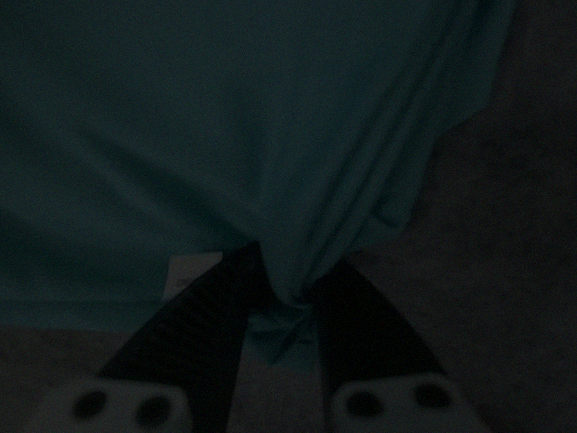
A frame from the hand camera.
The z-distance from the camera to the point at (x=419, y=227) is 103 mm.
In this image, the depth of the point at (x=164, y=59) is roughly 102 mm.
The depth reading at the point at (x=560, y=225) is 96 mm.
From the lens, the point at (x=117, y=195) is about 118 mm away.
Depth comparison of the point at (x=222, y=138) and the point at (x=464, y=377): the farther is the point at (x=464, y=377).
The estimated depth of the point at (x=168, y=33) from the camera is 99 mm.
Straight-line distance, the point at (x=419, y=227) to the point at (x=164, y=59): 76 mm.
